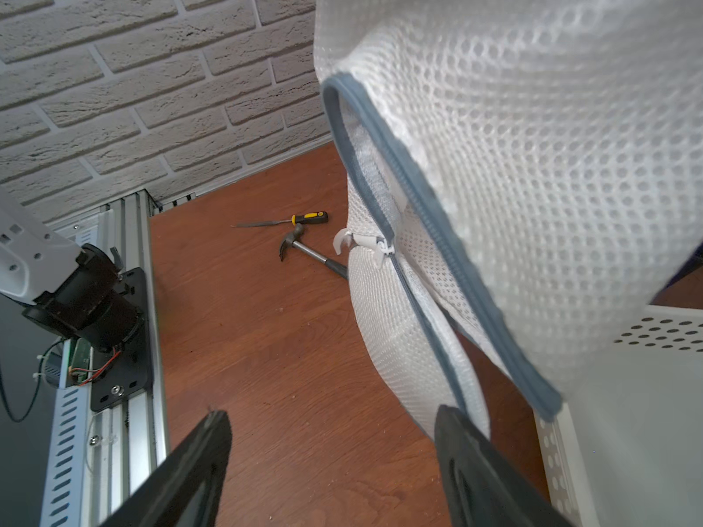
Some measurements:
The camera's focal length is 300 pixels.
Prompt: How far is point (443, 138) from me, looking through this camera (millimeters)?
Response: 82 millimeters

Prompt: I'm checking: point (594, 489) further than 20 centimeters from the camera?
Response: yes

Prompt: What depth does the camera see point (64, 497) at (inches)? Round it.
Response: 12 inches

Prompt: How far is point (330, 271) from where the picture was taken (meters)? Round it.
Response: 0.43 meters

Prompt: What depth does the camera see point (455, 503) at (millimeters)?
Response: 90 millimeters

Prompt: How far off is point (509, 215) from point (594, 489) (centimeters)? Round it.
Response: 33 centimeters

